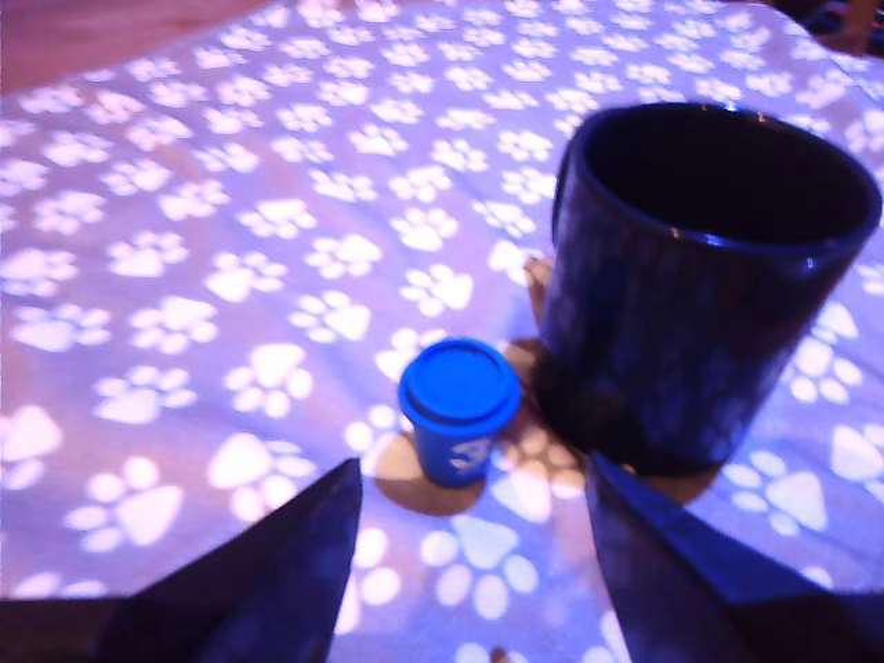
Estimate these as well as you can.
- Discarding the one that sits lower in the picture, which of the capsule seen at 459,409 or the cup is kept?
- the cup
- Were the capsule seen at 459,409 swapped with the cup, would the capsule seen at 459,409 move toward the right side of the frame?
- yes
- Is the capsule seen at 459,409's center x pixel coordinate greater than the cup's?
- no
